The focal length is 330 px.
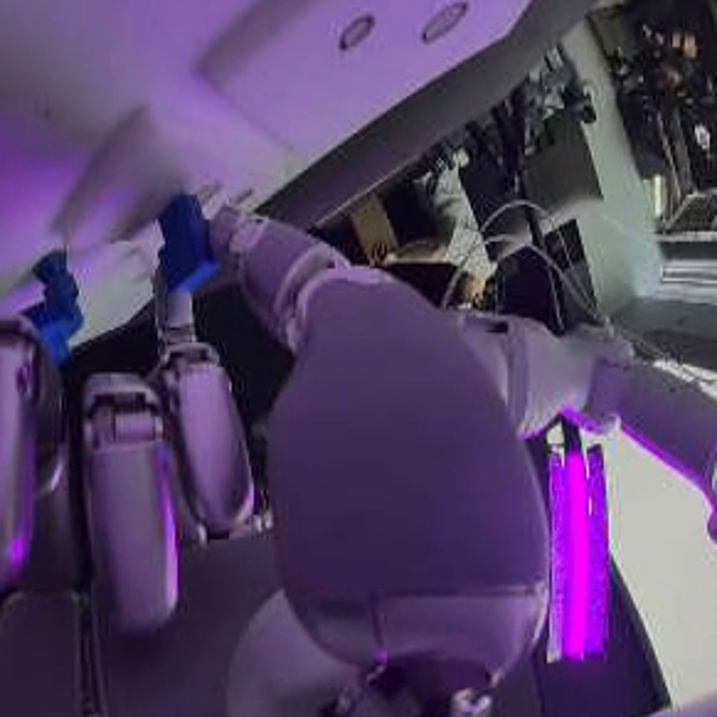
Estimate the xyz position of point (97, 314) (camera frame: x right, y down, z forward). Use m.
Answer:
(-0.188, -0.026, 0.190)

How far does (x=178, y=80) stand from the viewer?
6.5 centimetres

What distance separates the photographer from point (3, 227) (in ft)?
0.176

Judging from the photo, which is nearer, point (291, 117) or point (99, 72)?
point (99, 72)

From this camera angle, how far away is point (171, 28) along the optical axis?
0.164 feet

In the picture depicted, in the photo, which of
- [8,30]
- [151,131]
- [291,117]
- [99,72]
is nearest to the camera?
[8,30]

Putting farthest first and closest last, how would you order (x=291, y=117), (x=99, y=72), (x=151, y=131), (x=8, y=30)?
(x=291, y=117)
(x=151, y=131)
(x=99, y=72)
(x=8, y=30)

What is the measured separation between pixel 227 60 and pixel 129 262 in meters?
0.130

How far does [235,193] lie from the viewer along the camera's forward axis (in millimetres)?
157

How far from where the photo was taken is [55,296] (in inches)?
3.46

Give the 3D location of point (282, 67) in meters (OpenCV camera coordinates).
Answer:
(-0.018, -0.068, 0.081)

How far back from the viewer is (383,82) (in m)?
0.140

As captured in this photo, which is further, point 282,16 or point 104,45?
point 282,16

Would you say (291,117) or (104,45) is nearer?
(104,45)

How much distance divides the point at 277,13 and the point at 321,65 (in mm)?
31

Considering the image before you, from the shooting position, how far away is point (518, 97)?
0.543m

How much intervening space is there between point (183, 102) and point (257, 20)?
0.029 m

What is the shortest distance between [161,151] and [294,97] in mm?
50

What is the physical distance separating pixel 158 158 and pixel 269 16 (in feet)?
0.177

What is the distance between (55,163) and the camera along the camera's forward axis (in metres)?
0.055

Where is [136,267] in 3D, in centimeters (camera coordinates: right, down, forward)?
(-13.3, -4.5, 16.8)

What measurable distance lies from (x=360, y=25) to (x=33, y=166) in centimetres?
9.9

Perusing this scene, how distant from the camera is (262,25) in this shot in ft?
0.212
